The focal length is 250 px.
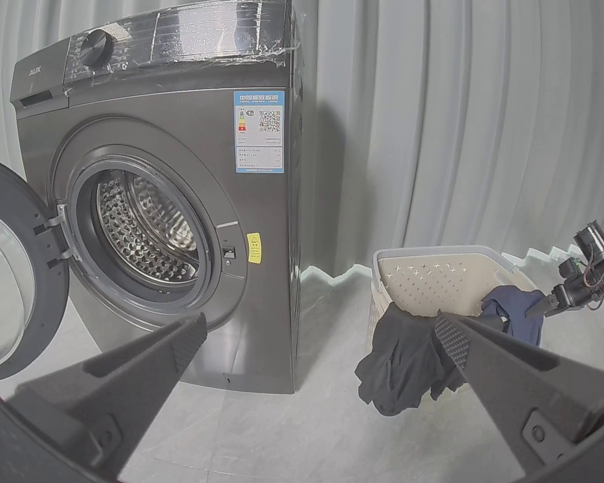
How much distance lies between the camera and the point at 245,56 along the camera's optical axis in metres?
0.241

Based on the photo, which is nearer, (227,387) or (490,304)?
(490,304)

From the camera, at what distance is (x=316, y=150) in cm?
86.2

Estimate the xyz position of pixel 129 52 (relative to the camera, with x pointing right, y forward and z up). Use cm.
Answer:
(-25.0, 23.8, 24.9)

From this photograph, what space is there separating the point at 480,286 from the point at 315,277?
2.172 ft

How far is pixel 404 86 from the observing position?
0.699 m

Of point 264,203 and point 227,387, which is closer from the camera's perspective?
point 264,203

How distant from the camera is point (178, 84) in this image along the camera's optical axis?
26.6 centimetres

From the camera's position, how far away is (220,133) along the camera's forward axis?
0.301 meters

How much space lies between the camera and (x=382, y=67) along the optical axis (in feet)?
2.331

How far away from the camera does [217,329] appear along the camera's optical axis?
1.617ft

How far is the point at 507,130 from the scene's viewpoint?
30.83 inches

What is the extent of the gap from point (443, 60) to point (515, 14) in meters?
0.434

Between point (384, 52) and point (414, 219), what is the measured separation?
68.3cm

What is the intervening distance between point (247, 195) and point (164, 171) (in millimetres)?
140

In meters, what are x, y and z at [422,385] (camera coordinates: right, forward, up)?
(0.219, 0.413, -0.282)

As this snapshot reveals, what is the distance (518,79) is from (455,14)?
1.350ft

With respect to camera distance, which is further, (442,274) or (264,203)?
(442,274)

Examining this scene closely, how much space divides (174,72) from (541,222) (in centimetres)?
163.8

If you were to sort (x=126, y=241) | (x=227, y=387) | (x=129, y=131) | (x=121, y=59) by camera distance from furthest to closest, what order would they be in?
(x=227, y=387) → (x=126, y=241) → (x=129, y=131) → (x=121, y=59)

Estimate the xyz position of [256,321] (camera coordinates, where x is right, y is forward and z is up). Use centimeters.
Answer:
(-8.7, 47.3, -15.5)

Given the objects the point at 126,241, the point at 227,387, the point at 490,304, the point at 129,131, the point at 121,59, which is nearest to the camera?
the point at 121,59

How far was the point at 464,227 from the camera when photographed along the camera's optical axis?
0.980m
